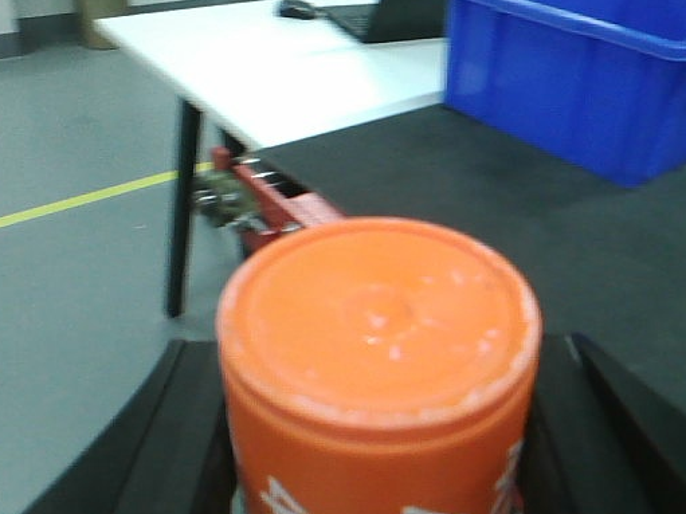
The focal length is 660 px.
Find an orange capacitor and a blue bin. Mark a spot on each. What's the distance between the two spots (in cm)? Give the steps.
Orange capacitor: at (379, 372), depth ~ 8.6 cm
Blue bin: at (610, 50), depth ~ 74.0 cm
Gap in the image plane ~ 32.7 cm
Depth gap = 74.0 - 8.6 = 65.4 cm
Straight-line distance = sqrt(gap in the image plane**2 + depth gap**2) = sqrt(32.7**2 + 65.4**2) = 73.1 cm
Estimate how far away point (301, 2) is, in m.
1.471
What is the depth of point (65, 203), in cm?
263.3
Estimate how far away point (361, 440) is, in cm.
8.0
